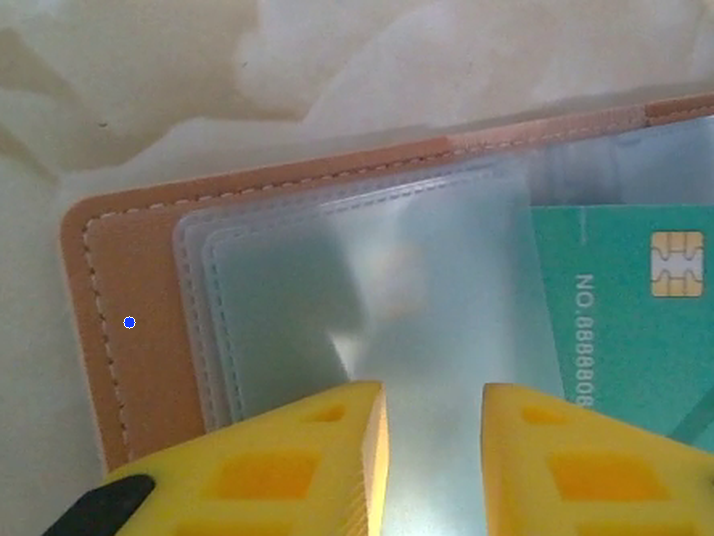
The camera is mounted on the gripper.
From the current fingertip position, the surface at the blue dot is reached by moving 4 centimeters to the left, 2 centimeters up and 0 centimeters back.
